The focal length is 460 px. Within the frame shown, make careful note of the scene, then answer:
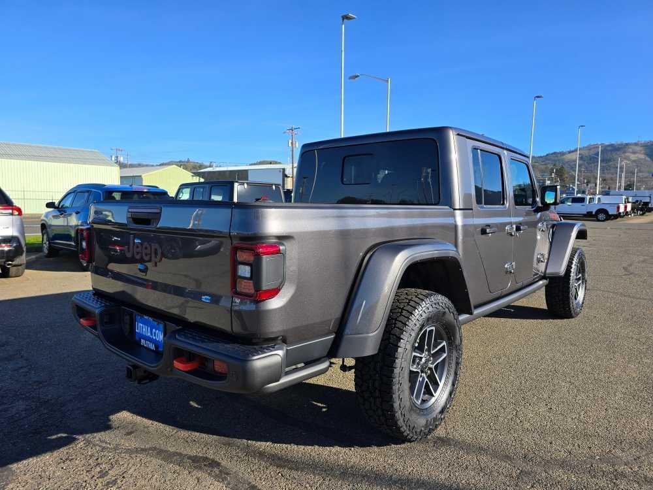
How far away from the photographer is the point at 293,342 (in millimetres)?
2318

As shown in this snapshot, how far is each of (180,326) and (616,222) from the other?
33398mm

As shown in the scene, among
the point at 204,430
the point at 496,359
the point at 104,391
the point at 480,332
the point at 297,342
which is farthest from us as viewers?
the point at 480,332

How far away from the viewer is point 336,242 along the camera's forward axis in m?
2.43

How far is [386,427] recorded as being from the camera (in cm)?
265

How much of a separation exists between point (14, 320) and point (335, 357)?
4.54 m

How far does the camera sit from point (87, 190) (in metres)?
8.97

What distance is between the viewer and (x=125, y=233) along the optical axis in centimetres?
291

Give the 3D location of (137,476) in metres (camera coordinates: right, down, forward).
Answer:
(-1.01, 1.23, 2.46)

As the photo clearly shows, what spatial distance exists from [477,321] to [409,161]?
8.75 ft

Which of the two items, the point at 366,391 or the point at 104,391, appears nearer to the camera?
the point at 366,391

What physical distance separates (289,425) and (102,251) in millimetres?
1728

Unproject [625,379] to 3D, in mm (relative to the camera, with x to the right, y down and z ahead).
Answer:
(2448, 1100, 3771)

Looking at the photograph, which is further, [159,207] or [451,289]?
[451,289]

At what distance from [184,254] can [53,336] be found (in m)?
3.16

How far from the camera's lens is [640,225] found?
1038 inches

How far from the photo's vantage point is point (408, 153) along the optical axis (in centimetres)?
372

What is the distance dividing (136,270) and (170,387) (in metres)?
1.23

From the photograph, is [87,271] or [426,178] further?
[87,271]

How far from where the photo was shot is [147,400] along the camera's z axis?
3361mm

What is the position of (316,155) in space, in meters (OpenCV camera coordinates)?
(-0.10, -0.86, 4.44)

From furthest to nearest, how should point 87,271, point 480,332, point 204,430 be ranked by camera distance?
point 87,271, point 480,332, point 204,430

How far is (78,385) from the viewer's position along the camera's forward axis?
11.8 feet
